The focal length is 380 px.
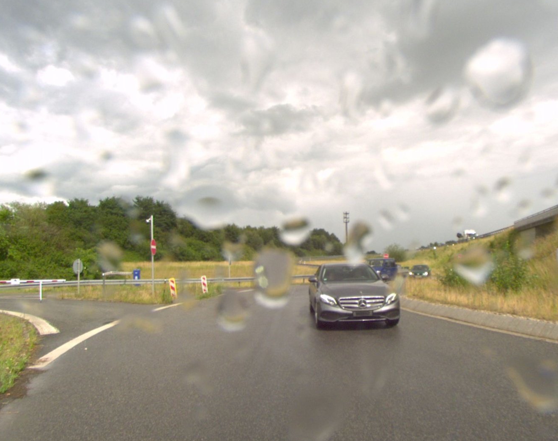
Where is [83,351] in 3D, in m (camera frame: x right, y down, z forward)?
(-3.72, 2.56, 7.53)

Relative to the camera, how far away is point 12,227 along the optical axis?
37.5 m

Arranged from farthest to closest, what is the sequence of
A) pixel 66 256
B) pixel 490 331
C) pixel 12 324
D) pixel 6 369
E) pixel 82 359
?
pixel 66 256
pixel 12 324
pixel 490 331
pixel 82 359
pixel 6 369

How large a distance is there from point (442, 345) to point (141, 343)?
20.3 ft

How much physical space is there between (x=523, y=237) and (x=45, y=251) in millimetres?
58950

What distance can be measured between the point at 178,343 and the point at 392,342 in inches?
173

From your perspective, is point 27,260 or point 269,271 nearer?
point 27,260

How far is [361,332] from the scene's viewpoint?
26.3 feet

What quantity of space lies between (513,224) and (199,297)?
55.1 meters

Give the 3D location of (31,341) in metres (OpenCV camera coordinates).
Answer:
(-5.02, 2.54, 8.14)

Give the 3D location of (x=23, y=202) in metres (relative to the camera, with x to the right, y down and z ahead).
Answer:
(-24.82, -1.46, 40.67)

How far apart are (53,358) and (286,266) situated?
72.0 meters

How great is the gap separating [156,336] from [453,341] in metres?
6.43

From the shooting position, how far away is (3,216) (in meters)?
36.5

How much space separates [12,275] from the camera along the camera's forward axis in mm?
35394

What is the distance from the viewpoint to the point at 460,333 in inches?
304

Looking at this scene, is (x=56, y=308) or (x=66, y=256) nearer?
(x=56, y=308)

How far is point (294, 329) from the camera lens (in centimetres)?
911

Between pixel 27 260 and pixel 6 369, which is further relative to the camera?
pixel 27 260

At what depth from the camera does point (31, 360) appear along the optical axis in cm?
688

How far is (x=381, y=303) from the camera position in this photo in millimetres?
7840

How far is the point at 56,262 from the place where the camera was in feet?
126

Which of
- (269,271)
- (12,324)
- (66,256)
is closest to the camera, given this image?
(12,324)
